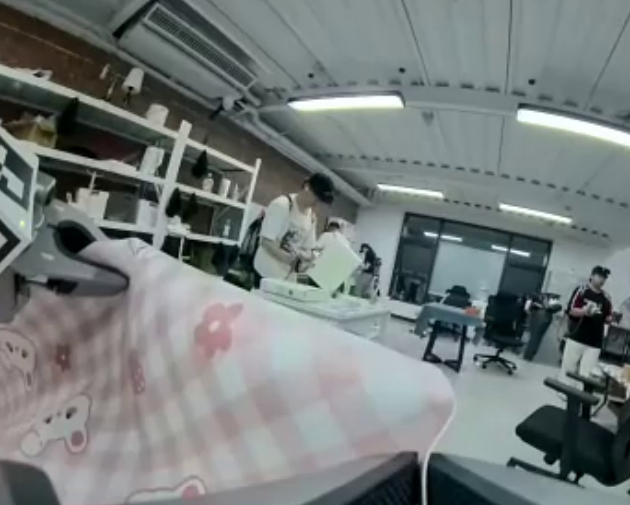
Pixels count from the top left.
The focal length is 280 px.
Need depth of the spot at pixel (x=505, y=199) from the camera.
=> 367 cm
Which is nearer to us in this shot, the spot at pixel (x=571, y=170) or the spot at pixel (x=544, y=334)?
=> the spot at pixel (x=571, y=170)
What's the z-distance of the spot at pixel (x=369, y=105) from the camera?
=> 246 cm
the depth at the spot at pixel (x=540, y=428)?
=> 75 cm
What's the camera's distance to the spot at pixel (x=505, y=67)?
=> 166 cm
